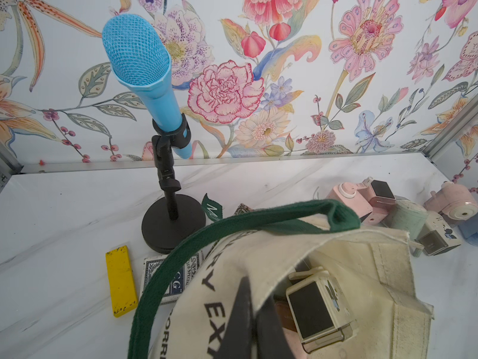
Prompt: To bring the yellow bar seen at (121, 281) to the middle of the view, should the viewport pan left or right?
Response: left

Prompt: If a hand at the photo's centre reaches for the yellow bar seen at (121, 281), does it go left or right?
Response: left

